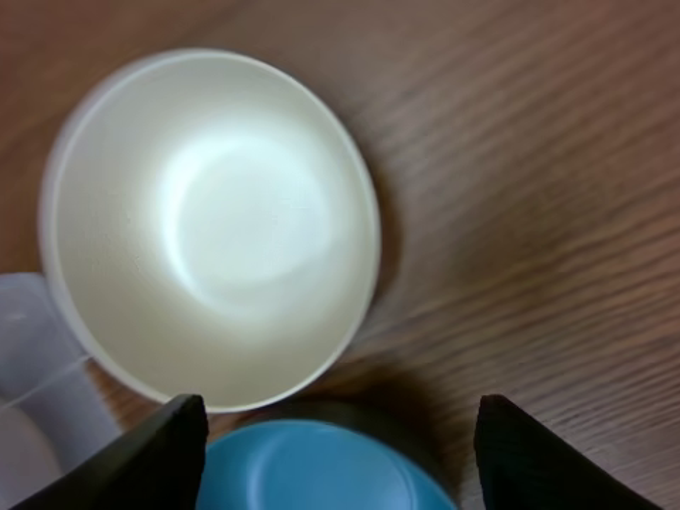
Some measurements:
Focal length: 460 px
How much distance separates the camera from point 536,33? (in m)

It's 0.234 m away.

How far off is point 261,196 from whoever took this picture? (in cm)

Roughly 27.0 cm from the viewpoint.

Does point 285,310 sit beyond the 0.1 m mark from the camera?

yes

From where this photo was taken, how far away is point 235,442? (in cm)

It's roughly 26.2 cm from the lens.

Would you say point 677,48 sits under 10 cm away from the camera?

no

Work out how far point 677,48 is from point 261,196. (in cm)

About 22.6 cm apart.

